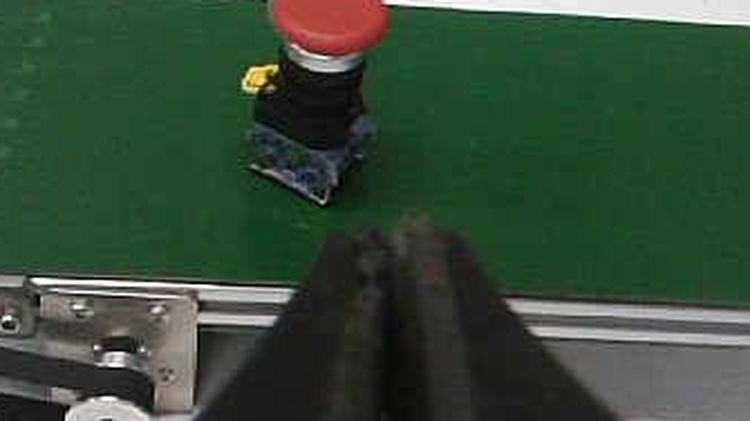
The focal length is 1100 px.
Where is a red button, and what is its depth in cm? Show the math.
Location: (327, 12)
Opposite edges: (272, 13), (388, 13)
Size in the image = 388 − 272 = 116 px
True size ≈ 3.7 cm
Depth = focal length × true size / size in the image = 1100 × 3.7 / 116 = 35.1 cm
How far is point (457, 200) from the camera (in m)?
0.391
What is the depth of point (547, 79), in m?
0.444
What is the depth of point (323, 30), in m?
0.338
